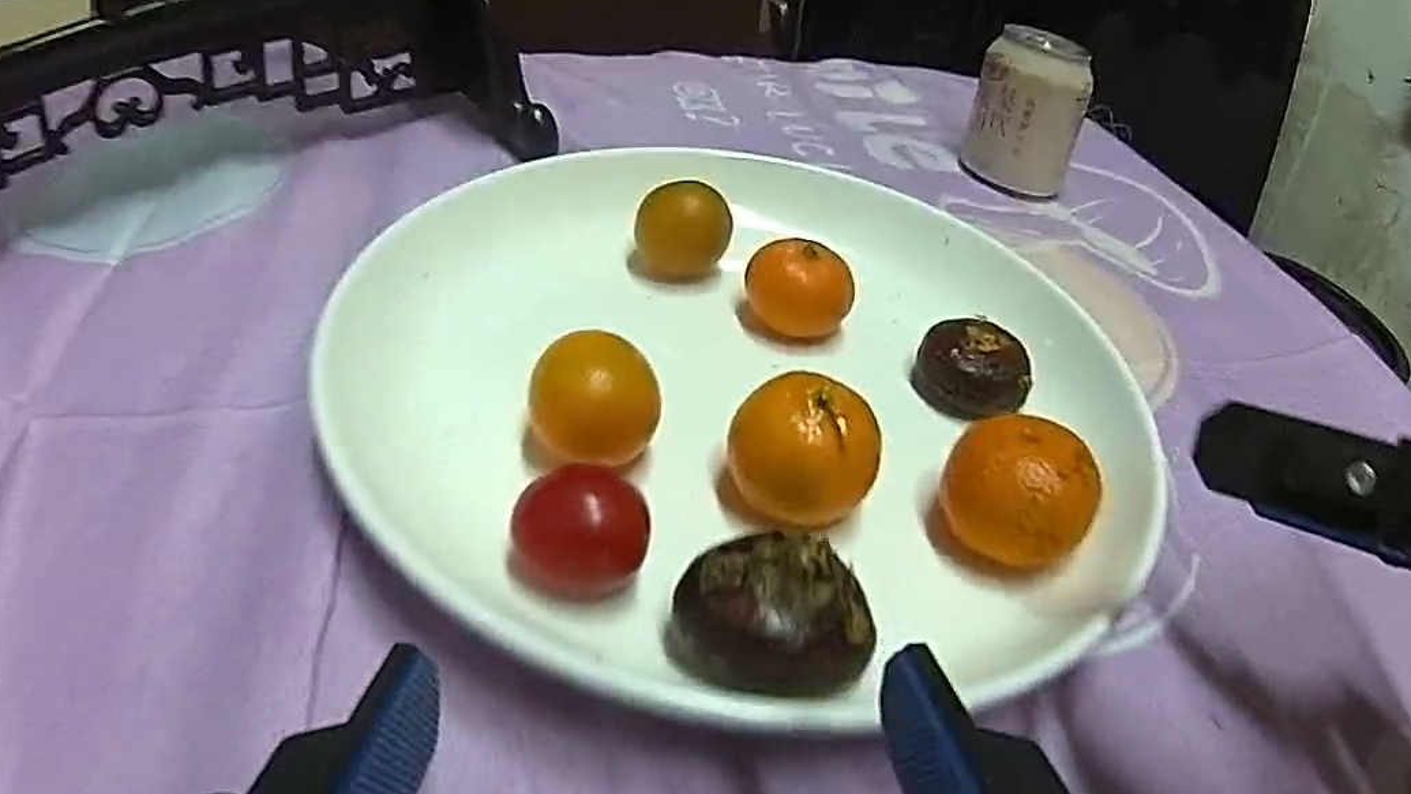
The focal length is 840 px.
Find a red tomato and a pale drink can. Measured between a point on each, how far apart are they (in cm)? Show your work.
Red tomato: pixel (582, 530), depth ≈ 18.2 cm
Pale drink can: pixel (1025, 127), depth ≈ 40.6 cm
Offset in the image plane ≈ 29.0 cm
Depth offset = 40.6 - 18.2 = 22.4 cm
Distance = √(offset in the image plane² + depth offset²) = √(29.0² + 22.4²) = 36.6 cm
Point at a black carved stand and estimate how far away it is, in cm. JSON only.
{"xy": [486, 56], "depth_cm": 38.2}
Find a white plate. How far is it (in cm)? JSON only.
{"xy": [439, 339], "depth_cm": 26.0}
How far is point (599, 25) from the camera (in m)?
0.989
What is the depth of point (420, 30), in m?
0.381
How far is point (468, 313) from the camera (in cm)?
27.3
